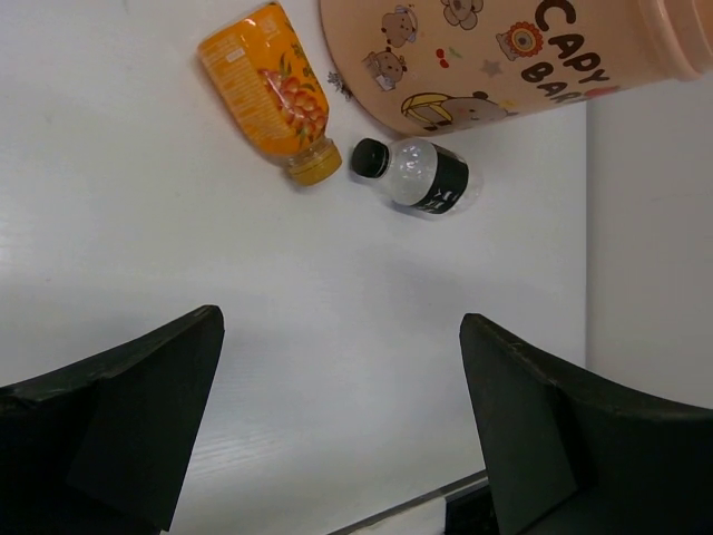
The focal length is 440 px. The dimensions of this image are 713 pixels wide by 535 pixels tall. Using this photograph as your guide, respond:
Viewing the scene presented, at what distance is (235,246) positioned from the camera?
312mm

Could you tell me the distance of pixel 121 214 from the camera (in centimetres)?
26.2

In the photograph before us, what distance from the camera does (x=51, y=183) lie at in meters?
0.239

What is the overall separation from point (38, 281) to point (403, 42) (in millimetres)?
279

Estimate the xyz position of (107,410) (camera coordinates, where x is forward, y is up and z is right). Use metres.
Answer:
(0.084, -0.027, -0.048)

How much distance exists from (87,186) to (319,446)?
252mm

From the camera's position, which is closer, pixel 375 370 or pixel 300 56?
pixel 300 56

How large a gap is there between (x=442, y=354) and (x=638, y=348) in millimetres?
421

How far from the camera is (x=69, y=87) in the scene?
0.804 feet

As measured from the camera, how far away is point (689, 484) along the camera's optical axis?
52mm

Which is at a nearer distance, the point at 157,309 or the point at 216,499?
the point at 157,309

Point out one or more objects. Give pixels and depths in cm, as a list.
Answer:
- orange bottle [267,91]: 27.6 cm
- tiny dark-labelled bottle [418,175]: 37.9 cm

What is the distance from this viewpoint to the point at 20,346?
8.96 inches

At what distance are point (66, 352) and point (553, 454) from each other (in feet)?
0.837

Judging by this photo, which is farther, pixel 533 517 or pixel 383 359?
pixel 383 359

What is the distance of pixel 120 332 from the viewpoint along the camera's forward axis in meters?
0.260

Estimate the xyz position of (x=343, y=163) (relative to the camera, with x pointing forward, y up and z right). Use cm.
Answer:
(38.3, 9.5, -1.1)

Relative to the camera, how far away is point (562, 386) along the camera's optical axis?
83mm
